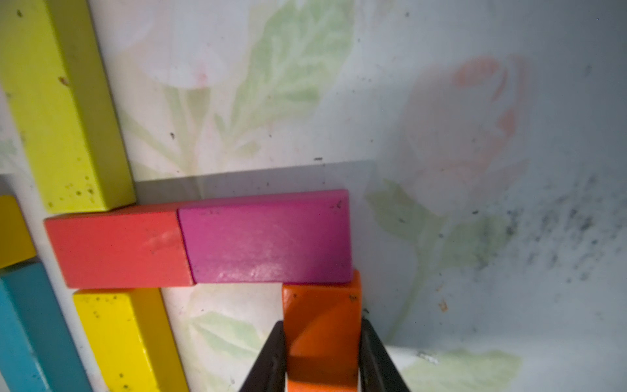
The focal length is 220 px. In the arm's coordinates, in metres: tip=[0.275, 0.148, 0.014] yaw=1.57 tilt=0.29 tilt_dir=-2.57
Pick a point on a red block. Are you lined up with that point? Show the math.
Red block: at (115, 247)
Spot straight below the gripper: (315, 326)
Error right in the image ≈ -0.074 m
Error up in the image ≈ 0.036 m
Image right, in the arm's axes = (cos(yaw), sin(yaw)) = (cos(1.57), sin(1.57)) = (0.001, 1.000)
Image up, in the arm's axes = (-sin(yaw), cos(yaw)) = (-1.000, 0.001)
Move = error right × image right + error up × image up = -0.074 × (0.001, 1.000) + 0.036 × (-1.000, 0.001) = (-0.036, -0.074) m
Target = tip + move = (0.275, 0.148) + (-0.036, -0.074) = (0.239, 0.074) m
Length of the move = √((-0.036)² + (-0.074)²) = 0.082 m
Lined up (within 0.02 m)? 0.082 ≥ 0.02, so no
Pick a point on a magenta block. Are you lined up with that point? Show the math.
Magenta block: at (267, 237)
Spot straight below the gripper: (315, 326)
Error right in the image ≈ -0.013 m
Error up in the image ≈ 0.043 m
Image right, in the arm's axes = (cos(yaw), sin(yaw)) = (cos(1.57), sin(1.57)) = (0.001, 1.000)
Image up, in the arm's axes = (-sin(yaw), cos(yaw)) = (-1.000, 0.001)
Move = error right × image right + error up × image up = -0.013 × (0.001, 1.000) + 0.043 × (-1.000, 0.001) = (-0.043, -0.013) m
Target = tip + move = (0.275, 0.148) + (-0.043, -0.013) = (0.232, 0.135) m
Length of the move = √((-0.043)² + (-0.013)²) = 0.045 m
Lined up (within 0.02 m)? 0.045 ≥ 0.02, so no
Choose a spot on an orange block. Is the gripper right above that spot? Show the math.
Orange block: at (322, 305)
Spot straight below the gripper: (315, 326)
Error right in the image ≈ 0.005 m
Error up in the image ≈ 0.021 m
Image right, in the arm's axes = (cos(yaw), sin(yaw)) = (cos(1.57), sin(1.57)) = (0.001, 1.000)
Image up, in the arm's axes = (-sin(yaw), cos(yaw)) = (-1.000, 0.001)
Move = error right × image right + error up × image up = 0.005 × (0.001, 1.000) + 0.021 × (-1.000, 0.001) = (-0.021, 0.005) m
Target = tip + move = (0.275, 0.148) + (-0.021, 0.005) = (0.254, 0.153) m
Length of the move = √((-0.021)² + 0.005²) = 0.022 m
Lined up (within 0.02 m)? 0.022 ≥ 0.02, so no
